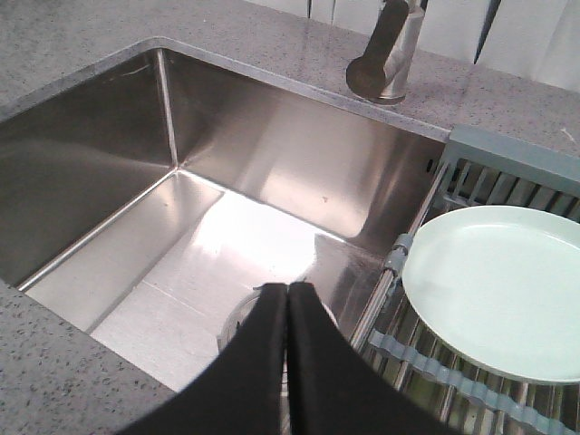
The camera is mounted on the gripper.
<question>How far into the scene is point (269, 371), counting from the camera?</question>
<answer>75 millimetres or so.</answer>
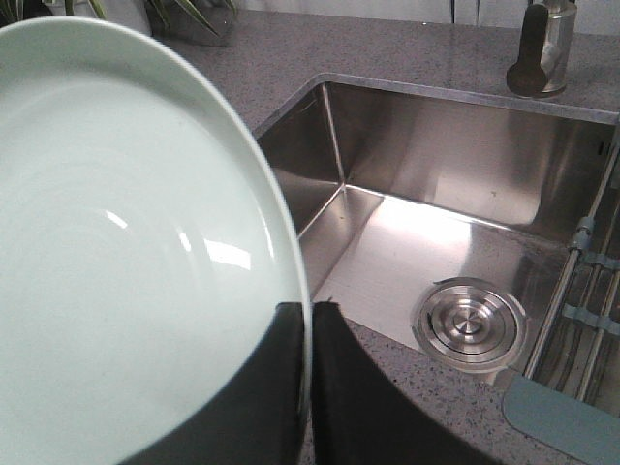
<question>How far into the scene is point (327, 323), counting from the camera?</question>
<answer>103 millimetres or so.</answer>
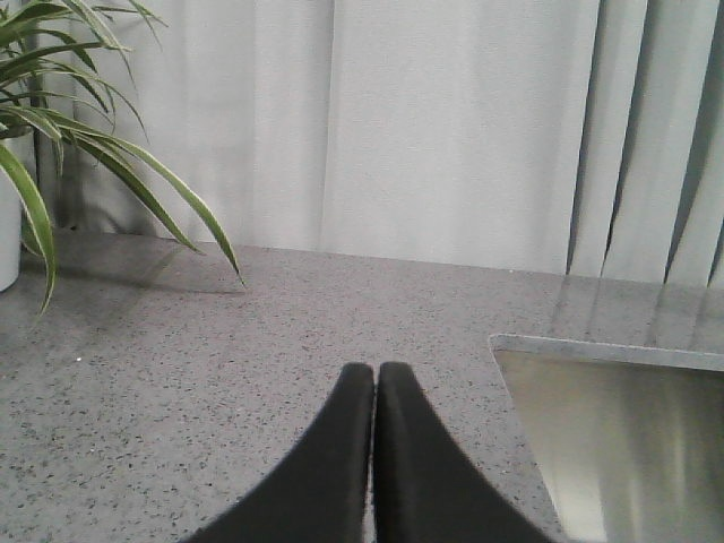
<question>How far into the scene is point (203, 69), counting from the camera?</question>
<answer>578 millimetres or so.</answer>
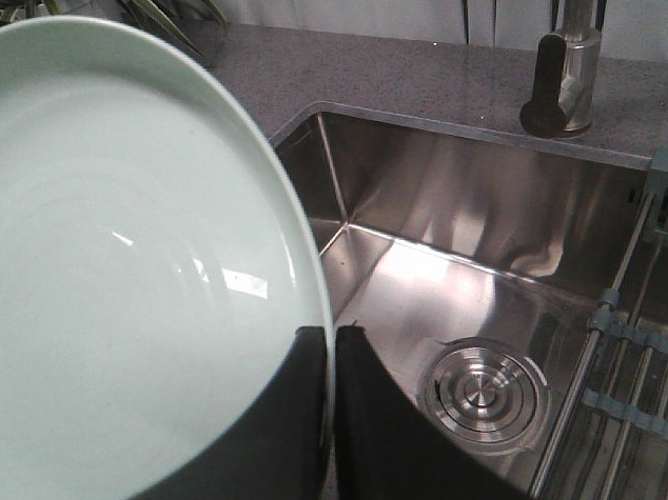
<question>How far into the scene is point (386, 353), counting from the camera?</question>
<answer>626 millimetres or so.</answer>
